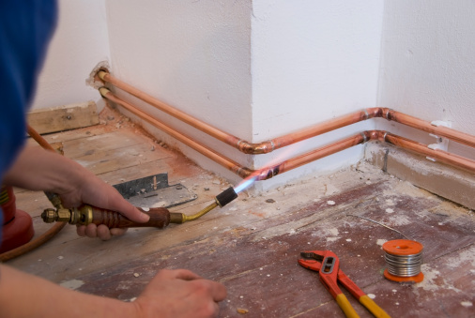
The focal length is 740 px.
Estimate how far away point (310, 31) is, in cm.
118.4
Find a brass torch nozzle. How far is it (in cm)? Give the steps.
Pixel: (216, 203)
Edges: (170, 222), (237, 193)
Size in the image = √((237 − 170)² + (222 − 193)²) = 73 px
Actual size ≈ 11.0 cm
Depth = focal length × actual size ÷ size in the image = 740 × 11.0 ÷ 73 = 111.5 cm
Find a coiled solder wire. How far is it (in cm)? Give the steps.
Pixel: (404, 265)
Edges: (386, 263), (421, 265)
Size in the image = √((421 − 386)² + (265 − 263)²) = 35 px
Actual size ≈ 4.6 cm
Depth = focal length × actual size ÷ size in the image = 740 × 4.6 ÷ 35 = 97.3 cm
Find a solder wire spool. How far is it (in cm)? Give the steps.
Pixel: (403, 261)
Edges: (396, 239), (409, 280)
Size in the image = √((409 − 396)² + (280 − 239)²) = 43 px
Actual size ≈ 5.7 cm
Depth = focal length × actual size ÷ size in the image = 740 × 5.7 ÷ 43 = 98.1 cm
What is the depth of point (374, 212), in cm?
117.1
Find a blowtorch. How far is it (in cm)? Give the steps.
Pixel: (122, 220)
Edges: (41, 217), (237, 196)
Size in the image = √((237 − 41)² + (217 − 196)²) = 197 px
Actual size ≈ 27.4 cm
Depth = focal length × actual size ÷ size in the image = 740 × 27.4 ÷ 197 = 102.9 cm
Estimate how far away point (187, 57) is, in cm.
132.0
